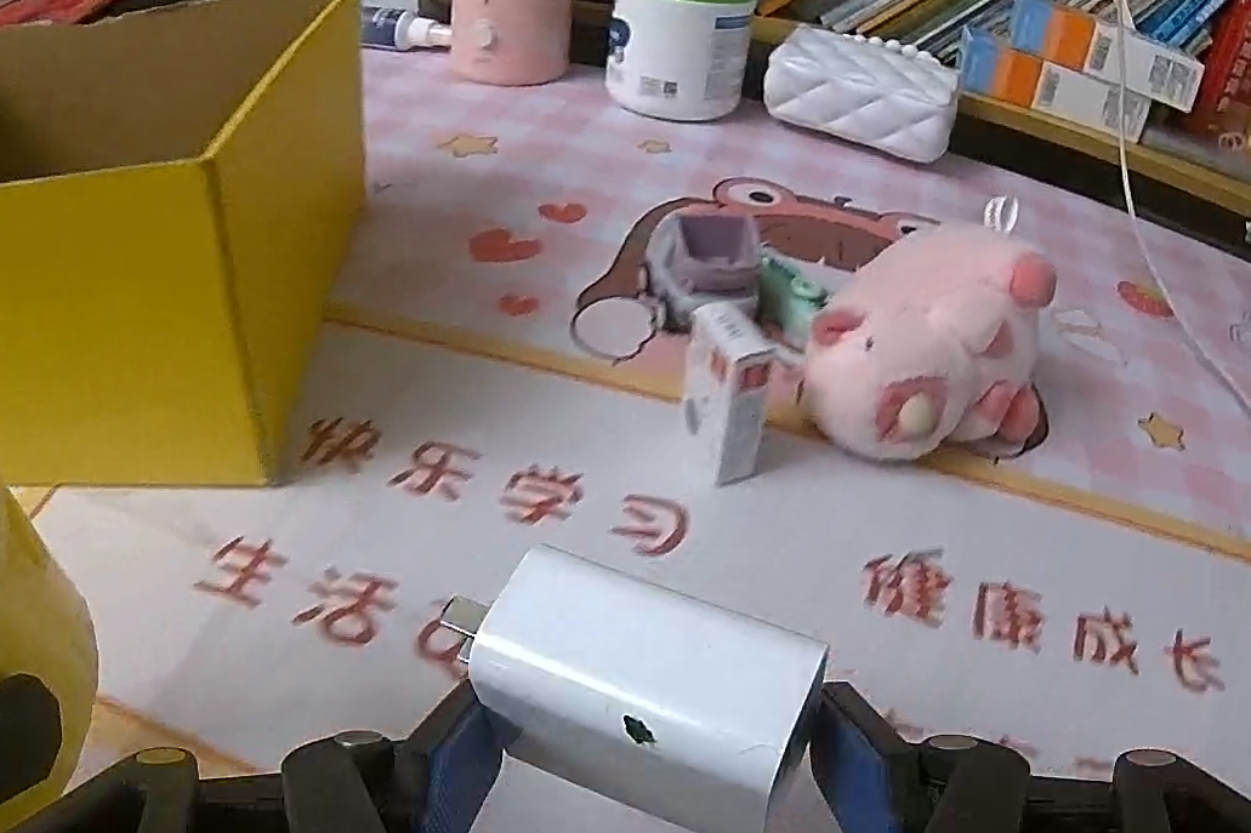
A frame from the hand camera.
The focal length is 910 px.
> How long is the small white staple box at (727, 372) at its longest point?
I'd put the small white staple box at (727, 372) at 6 cm.
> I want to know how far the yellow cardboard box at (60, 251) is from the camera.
It's roughly 21 cm from the lens.
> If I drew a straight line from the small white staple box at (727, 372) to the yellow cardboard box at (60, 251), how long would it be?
20 cm
